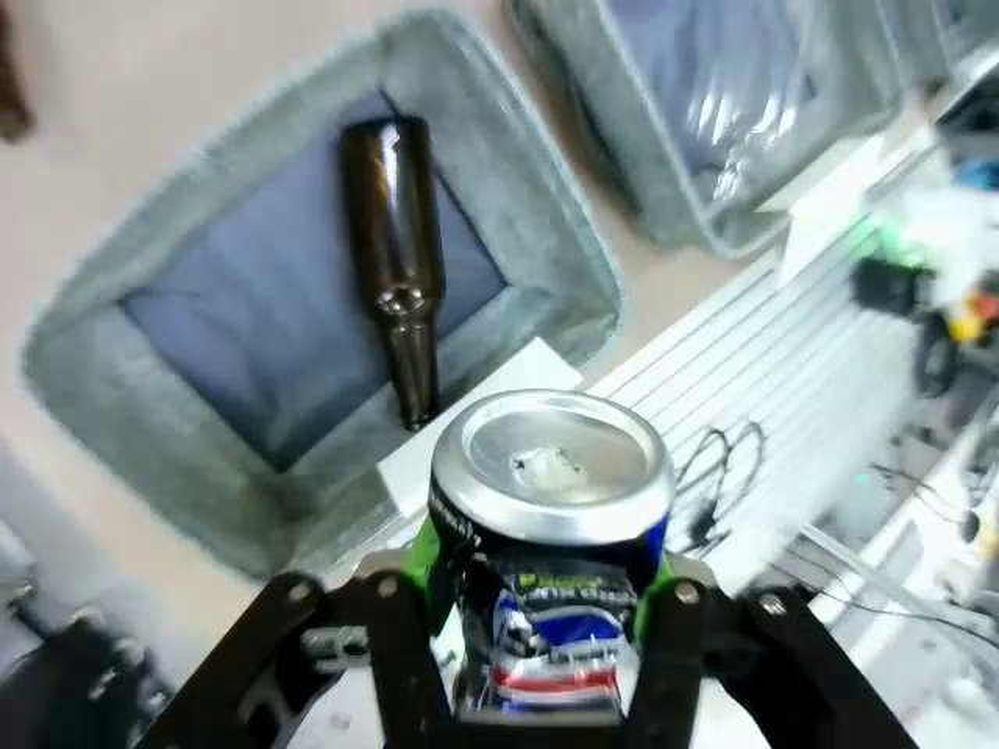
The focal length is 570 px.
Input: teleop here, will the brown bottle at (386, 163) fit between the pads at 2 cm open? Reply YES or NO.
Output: NO.
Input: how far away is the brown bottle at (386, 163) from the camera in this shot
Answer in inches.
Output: 11.4 in.
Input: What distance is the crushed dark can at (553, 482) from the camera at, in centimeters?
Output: 11.9 cm.
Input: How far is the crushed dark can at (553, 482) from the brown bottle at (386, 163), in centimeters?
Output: 23.2 cm.
